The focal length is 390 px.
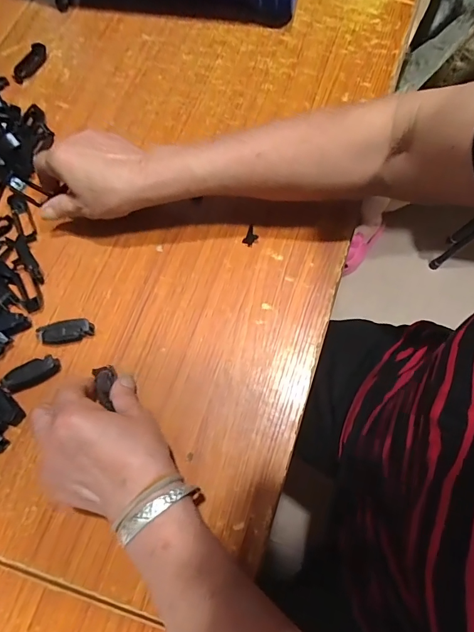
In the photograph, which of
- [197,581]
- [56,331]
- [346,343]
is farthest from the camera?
[346,343]

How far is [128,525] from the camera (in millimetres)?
271

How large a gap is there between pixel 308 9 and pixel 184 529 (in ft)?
2.004

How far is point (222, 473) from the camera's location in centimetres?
34.5

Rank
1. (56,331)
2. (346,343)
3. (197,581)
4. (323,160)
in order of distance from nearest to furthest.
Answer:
(197,581) → (323,160) → (56,331) → (346,343)

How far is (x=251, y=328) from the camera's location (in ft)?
1.272

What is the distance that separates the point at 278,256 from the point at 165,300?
0.407 feet

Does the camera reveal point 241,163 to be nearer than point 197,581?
No

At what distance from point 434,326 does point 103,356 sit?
0.390 meters

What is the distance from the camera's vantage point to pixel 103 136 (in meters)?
0.388

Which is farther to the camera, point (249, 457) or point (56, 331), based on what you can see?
point (56, 331)

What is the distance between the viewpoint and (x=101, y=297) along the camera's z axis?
1.361 feet

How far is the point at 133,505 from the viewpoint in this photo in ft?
0.897

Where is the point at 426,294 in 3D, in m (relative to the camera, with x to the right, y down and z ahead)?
(0.535, -0.056, 1.057)

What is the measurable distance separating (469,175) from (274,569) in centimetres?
70.5

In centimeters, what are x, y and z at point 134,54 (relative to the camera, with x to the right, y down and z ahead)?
(-12.5, -32.9, 52.2)

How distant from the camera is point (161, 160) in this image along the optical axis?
35.8 centimetres

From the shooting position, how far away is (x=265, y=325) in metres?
0.388

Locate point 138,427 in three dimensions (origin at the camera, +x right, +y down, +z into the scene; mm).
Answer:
(-72, 86, 306)

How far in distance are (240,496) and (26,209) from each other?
374mm

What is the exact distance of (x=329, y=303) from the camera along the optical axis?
39.1 centimetres

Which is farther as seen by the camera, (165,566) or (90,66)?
(90,66)

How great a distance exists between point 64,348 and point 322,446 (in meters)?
0.317
